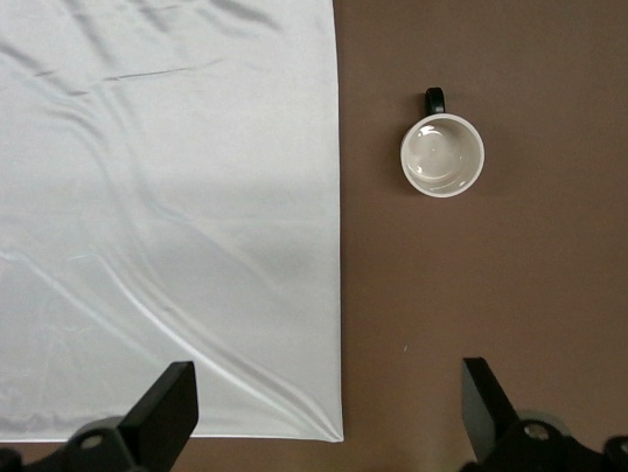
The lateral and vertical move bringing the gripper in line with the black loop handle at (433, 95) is 0.10 m to the right and 0.14 m up.
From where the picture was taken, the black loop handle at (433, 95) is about 0.54 m away.
